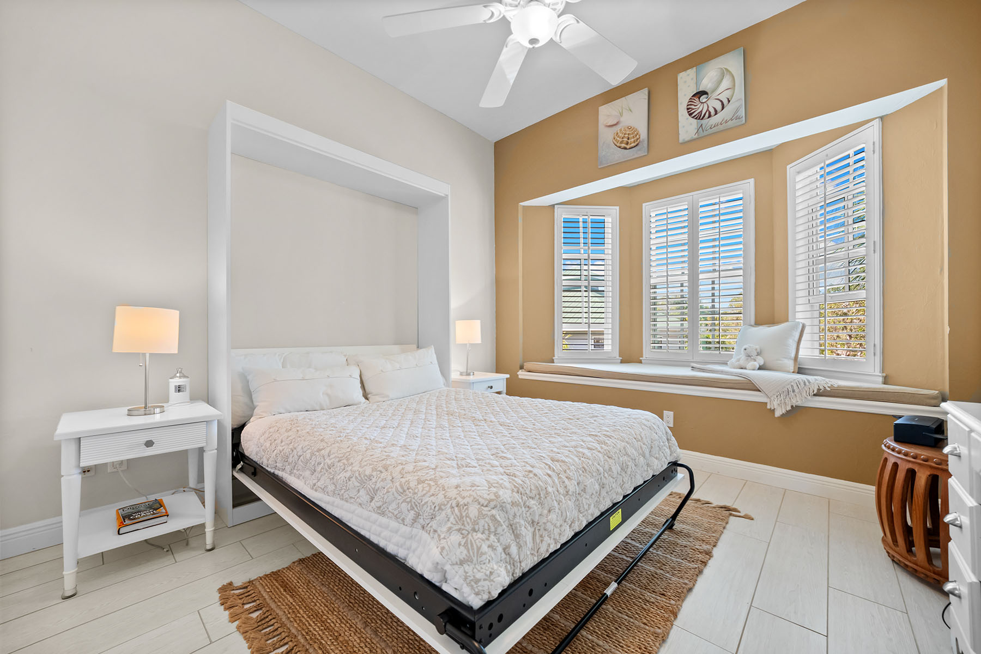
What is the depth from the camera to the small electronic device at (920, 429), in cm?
162.5
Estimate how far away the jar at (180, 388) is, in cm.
193.0
